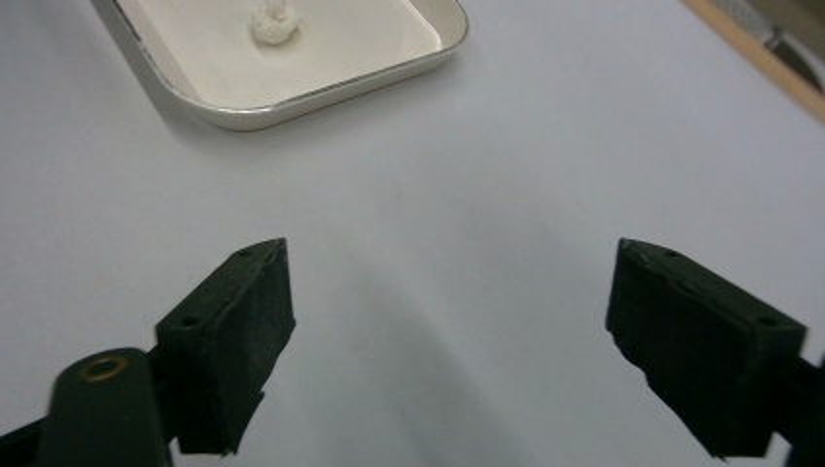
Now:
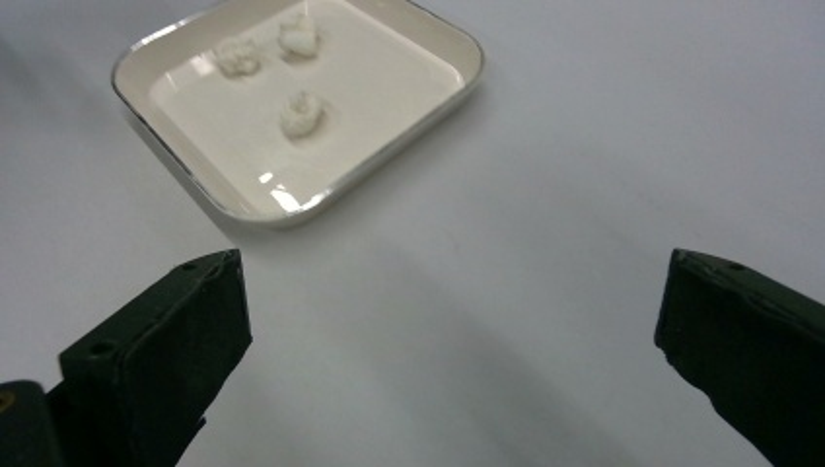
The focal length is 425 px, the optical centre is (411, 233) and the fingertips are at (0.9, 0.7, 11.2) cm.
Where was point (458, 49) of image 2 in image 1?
[444, 14]
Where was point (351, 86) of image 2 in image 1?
[332, 14]
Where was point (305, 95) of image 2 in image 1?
[284, 4]
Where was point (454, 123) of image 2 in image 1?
[424, 82]
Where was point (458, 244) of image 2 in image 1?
[400, 194]
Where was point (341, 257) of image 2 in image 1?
[282, 173]
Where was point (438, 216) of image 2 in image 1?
[387, 163]
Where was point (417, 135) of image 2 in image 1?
[386, 78]
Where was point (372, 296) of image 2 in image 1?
[305, 219]
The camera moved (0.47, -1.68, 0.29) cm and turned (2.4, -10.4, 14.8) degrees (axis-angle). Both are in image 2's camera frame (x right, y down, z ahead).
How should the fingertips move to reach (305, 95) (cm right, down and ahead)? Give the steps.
Same point in image 1: (284, 4)
Lens distortion: small
With the camera's turn undone = (284, 4) rotated by (-2.4, 10.4, -14.8) degrees = (318, 64)
Shift in y = 64 − 95 = -31 px
Pixels from centre = 64 − 233 = -169 px
Depth = (focal length × move down − pixels from centre × move ahead) ÷ shift = (425 × (-1.68) − (-169) × 0.29) ÷ (-31) = (-714 − (-49.01)) ÷ (-31) = -664.99 ÷ (-31) = 21.5 cm
Right of the camera = (x − centre x) × depth ÷ focal length = (305 − 411) × 21.5 ÷ 425 = -5.4 cm
Down from the camera = (y − centre y) × depth ÷ focal length = (95 − 233) × 21.5 ÷ 425 = -7.0 cm
Offset = (right, down, depth) − fingertips = (-5.4, -7.0, 21.5) − (0.9, 0.7, 11.2) = (-6.3, -7.7, 10.3) cm
Would closing now pinch that exact spot? no
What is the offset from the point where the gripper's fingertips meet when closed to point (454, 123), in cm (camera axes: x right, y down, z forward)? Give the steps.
Same point in image 1: (424, 82)
Lens distortion: small
With the camera's turn undone = (424, 82) rotated by (-2.4, 10.4, -14.8) degrees = (464, 91)
Shift in y = 91 − 123 = -32 px
Pixels from centre = 91 − 233 = -142 px
Depth = (focal length × move down − pixels from centre × move ahead) ÷ shift = (425 × (-1.68) − (-142) × 0.29) ÷ (-32) = (-714 − (-41.18)) ÷ (-32) = -672.82 ÷ (-32) = 21.0 cm
Right of the camera = (x − centre x) × depth ÷ focal length = (454 − 411) × 21.0 ÷ 425 = 2.1 cm
Down from the camera = (y − centre y) × depth ÷ focal length = (123 − 233) × 21.0 ÷ 425 = -5.4 cm
Offset = (right, down, depth) − fingertips = (2.1, -5.4, 21.0) − (0.9, 0.7, 11.2) = (1.2, -6.1, 9.8) cm
Would closing now pinch that exact spot? no
